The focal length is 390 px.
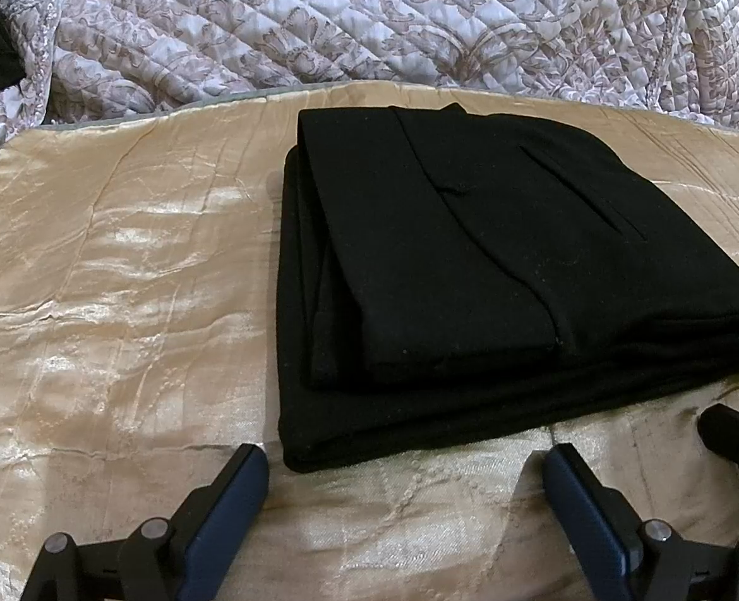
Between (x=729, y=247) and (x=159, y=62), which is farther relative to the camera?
(x=159, y=62)

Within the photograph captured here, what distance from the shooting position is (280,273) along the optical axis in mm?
144

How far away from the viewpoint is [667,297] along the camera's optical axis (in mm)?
100

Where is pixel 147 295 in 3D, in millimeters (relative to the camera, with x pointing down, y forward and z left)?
(-5, 167, 108)

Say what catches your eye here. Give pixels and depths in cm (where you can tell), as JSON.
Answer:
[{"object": "black pants", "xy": [473, 280], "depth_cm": 10.8}, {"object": "gold satin bedspread", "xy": [94, 299], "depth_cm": 16.1}, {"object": "quilted floral coverlet", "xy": [410, 2]}]

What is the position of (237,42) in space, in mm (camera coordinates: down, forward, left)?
(-258, 309, 135)

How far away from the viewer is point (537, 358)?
0.09m

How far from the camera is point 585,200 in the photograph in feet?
0.49

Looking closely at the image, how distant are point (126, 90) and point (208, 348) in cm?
35.2

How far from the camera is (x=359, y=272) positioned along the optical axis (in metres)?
0.11

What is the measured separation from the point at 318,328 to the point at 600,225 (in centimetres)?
11.6

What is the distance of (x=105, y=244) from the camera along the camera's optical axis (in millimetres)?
184

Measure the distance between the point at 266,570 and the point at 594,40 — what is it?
55.9 centimetres

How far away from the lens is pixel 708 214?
198 mm

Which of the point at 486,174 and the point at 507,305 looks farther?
the point at 486,174

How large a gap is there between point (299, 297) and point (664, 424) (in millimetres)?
135

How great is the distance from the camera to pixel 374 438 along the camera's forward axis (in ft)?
0.33

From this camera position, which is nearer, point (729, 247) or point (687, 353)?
point (687, 353)
